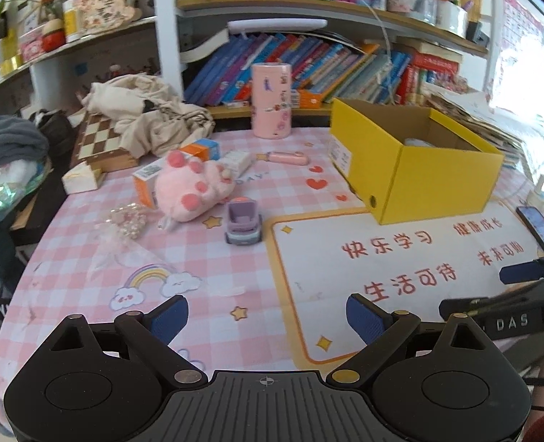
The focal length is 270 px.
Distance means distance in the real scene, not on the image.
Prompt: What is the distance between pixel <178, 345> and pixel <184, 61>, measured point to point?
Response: 585 mm

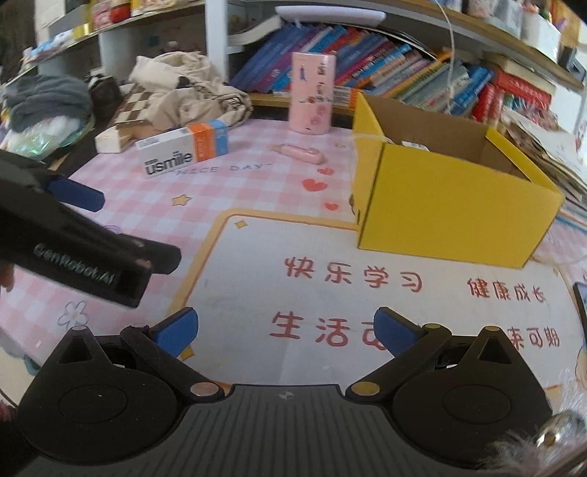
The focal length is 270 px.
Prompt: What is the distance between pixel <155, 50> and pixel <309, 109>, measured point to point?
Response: 716 mm

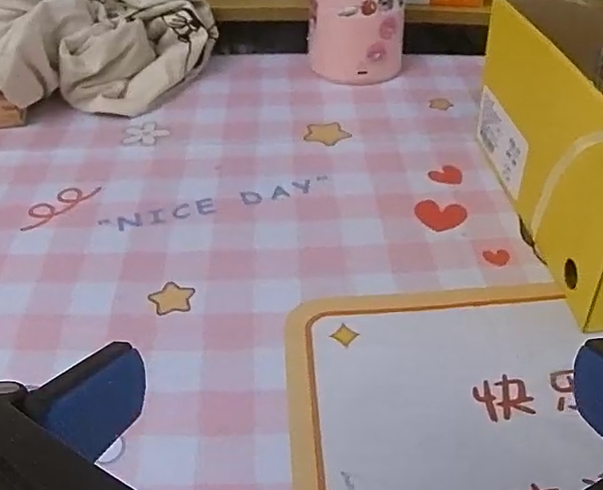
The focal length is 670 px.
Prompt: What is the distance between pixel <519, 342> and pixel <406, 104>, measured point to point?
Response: 272 mm

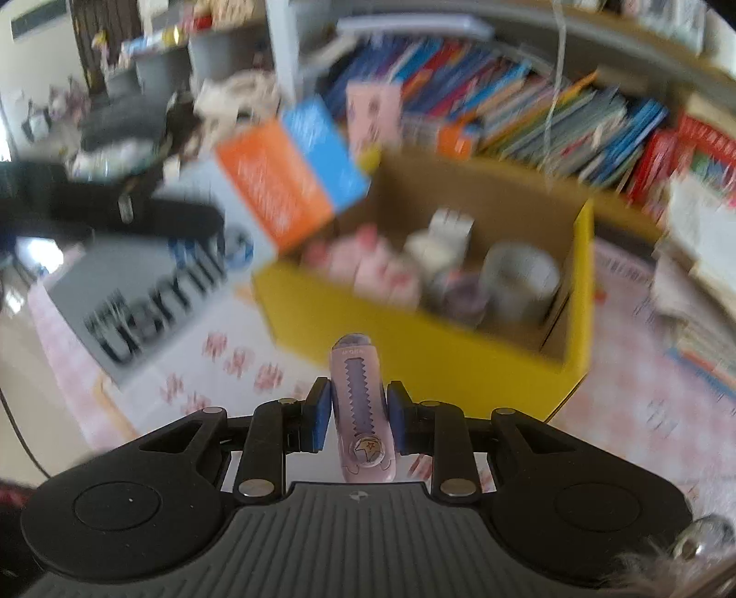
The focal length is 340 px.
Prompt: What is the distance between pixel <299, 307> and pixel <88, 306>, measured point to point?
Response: 164 mm

